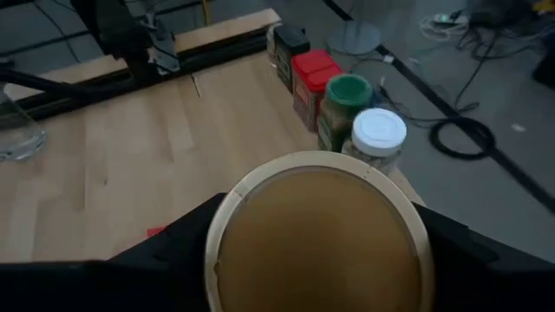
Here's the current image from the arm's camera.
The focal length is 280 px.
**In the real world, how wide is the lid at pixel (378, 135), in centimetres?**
4.3cm.

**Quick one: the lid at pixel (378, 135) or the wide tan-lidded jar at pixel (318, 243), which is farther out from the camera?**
The lid.

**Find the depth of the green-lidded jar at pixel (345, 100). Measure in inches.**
10.5in.

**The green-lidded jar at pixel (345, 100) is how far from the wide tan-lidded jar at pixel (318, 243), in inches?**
8.4in.

